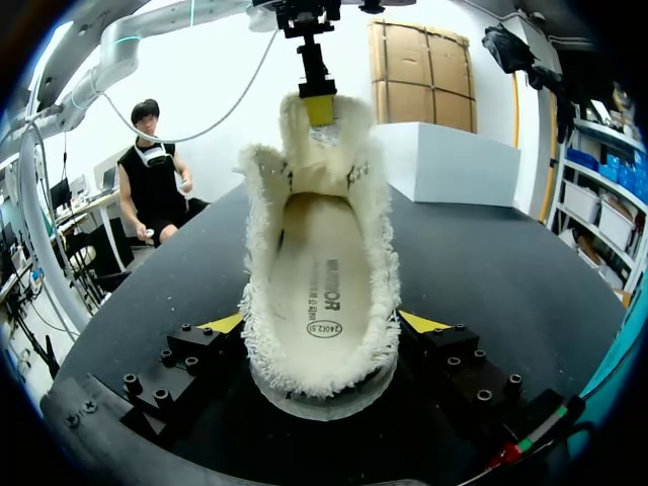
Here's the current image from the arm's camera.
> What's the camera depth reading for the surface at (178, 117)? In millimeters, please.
1235 millimetres
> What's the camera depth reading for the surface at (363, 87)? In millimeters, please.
1208 millimetres
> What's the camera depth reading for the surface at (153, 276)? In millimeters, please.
169 millimetres
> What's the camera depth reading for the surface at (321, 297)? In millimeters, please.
120 millimetres
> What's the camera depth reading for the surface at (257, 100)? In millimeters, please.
1255 millimetres
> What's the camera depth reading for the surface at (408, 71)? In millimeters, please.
1023 millimetres
